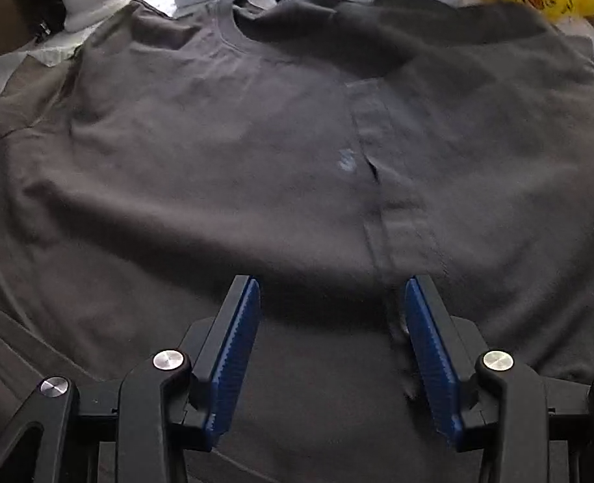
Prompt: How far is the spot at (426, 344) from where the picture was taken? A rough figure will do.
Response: roughly 9 cm

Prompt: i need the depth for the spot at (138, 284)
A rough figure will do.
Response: roughly 18 cm

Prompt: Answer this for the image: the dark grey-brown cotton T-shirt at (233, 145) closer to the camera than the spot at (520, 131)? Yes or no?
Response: no

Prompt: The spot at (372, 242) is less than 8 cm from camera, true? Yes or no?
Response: no

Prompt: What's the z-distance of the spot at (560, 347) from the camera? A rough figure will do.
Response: roughly 12 cm

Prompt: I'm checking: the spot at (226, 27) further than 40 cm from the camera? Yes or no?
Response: no

